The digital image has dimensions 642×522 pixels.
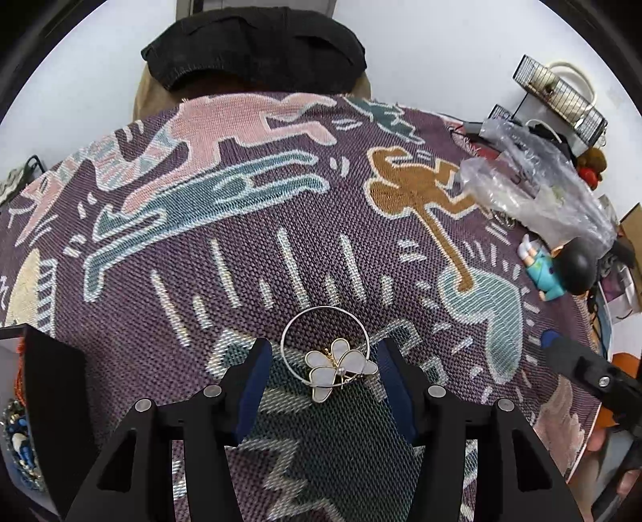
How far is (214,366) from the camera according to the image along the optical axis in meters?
0.124

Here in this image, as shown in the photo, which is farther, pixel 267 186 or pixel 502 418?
pixel 267 186

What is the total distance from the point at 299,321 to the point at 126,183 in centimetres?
21.6

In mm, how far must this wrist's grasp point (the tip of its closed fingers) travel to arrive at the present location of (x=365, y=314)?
40

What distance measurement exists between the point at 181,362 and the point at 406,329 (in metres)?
0.142

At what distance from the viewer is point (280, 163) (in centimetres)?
21.2

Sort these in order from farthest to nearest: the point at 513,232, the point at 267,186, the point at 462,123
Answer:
1. the point at 462,123
2. the point at 513,232
3. the point at 267,186

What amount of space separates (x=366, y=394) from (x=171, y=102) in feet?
1.661

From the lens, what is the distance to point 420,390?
0.076 m

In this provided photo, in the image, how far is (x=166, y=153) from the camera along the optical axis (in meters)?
0.197

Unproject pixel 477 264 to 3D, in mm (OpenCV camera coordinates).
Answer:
(146, -14, 201)

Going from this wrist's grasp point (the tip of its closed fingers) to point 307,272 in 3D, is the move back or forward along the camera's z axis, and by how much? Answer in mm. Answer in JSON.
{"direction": "forward", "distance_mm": 32}

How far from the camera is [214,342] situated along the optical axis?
0.426 feet

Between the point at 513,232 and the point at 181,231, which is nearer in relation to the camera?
the point at 181,231

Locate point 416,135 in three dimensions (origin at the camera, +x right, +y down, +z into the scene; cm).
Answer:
(13.7, -21.1, 30.1)

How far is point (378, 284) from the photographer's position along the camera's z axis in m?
0.169

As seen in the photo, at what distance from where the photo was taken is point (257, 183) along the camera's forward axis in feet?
0.635

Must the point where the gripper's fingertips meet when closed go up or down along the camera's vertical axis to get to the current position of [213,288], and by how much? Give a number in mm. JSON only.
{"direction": "up", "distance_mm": 29}

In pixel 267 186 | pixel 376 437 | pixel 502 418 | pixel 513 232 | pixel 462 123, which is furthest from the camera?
pixel 462 123

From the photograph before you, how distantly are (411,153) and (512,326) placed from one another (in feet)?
0.759

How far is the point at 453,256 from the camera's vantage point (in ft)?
0.651

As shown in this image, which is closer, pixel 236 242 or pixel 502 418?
pixel 502 418

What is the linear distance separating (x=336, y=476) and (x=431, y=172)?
306 mm

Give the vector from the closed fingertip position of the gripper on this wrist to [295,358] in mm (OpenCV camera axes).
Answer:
(-16, 10, 5)

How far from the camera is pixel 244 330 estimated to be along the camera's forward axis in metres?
0.136

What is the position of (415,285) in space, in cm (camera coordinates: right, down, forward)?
(6.8, 0.5, 17.5)

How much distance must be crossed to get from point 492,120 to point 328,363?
0.384m
